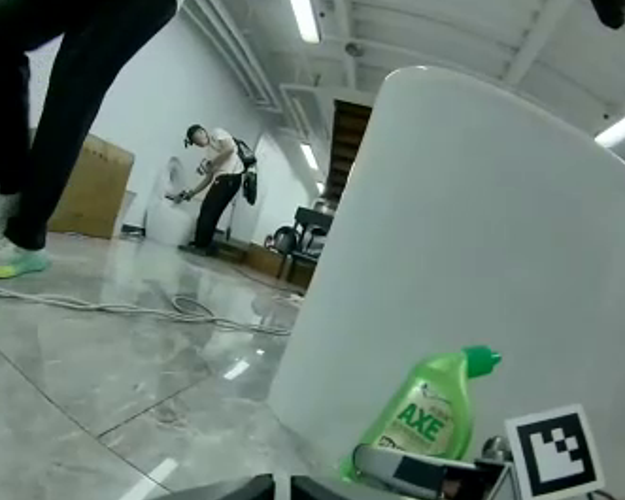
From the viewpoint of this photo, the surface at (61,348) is 336 mm away.
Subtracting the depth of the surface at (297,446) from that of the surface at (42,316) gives 73 mm.
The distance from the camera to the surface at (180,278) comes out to 1305 mm.
